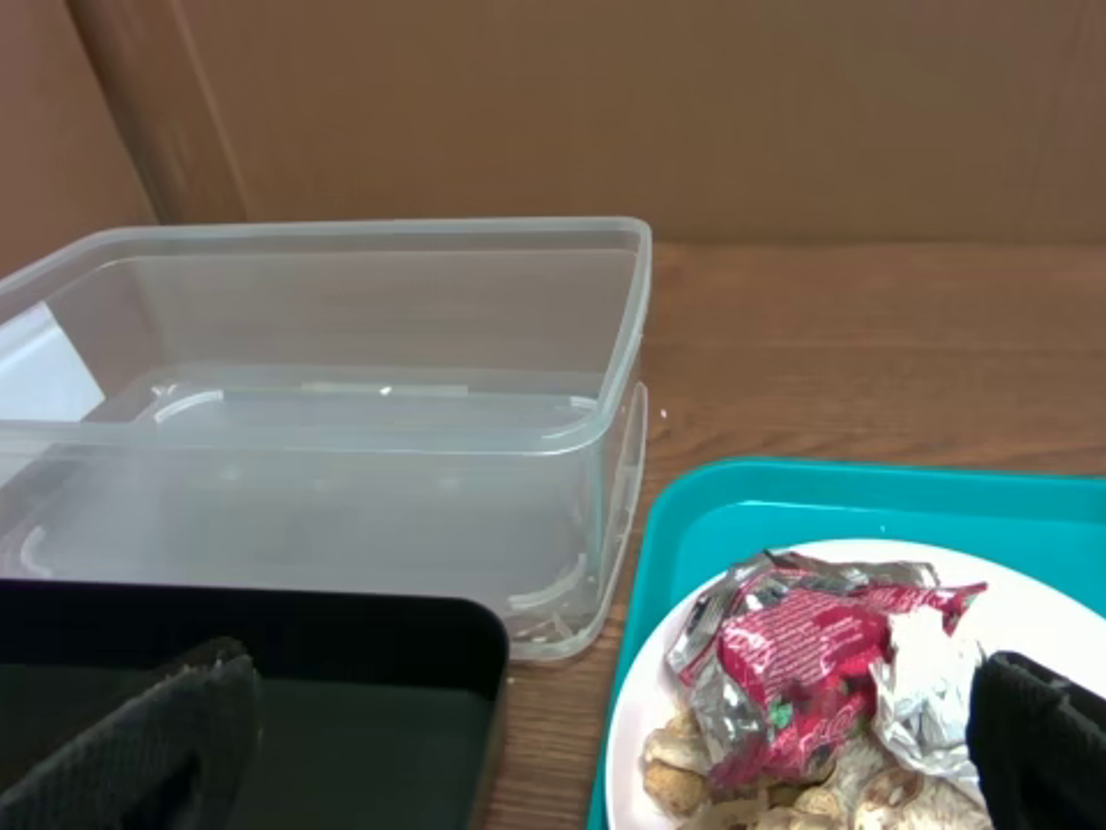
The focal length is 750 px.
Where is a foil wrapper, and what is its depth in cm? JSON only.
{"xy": [803, 625], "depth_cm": 20.4}
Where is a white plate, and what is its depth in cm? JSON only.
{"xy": [1021, 619], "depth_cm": 27.0}
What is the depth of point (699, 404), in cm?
42.3
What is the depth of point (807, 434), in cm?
39.4
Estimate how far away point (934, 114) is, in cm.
53.1
